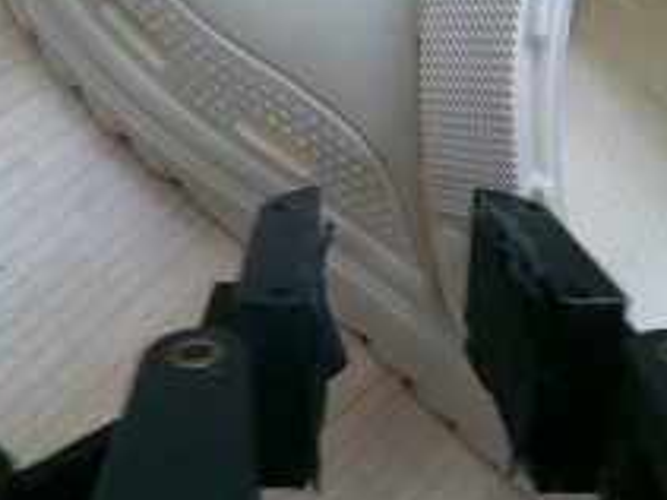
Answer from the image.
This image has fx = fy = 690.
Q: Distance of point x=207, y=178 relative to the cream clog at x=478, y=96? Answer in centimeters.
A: 7.0 centimeters
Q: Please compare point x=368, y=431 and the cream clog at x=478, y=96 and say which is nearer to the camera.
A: the cream clog at x=478, y=96
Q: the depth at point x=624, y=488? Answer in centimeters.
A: 7.2 centimeters
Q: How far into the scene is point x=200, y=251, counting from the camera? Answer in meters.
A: 0.165 meters
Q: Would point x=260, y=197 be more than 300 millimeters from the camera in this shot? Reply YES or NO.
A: NO
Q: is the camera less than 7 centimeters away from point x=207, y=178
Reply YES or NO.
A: NO
